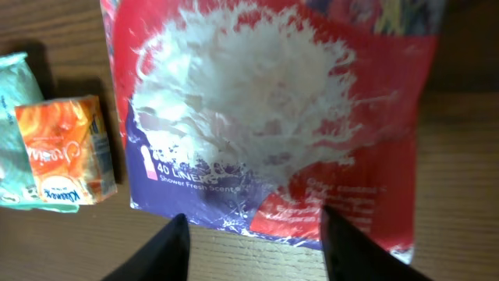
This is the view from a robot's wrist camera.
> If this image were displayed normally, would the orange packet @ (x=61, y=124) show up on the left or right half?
left
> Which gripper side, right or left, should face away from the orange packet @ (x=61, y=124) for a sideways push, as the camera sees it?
right
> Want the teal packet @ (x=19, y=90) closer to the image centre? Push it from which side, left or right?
left
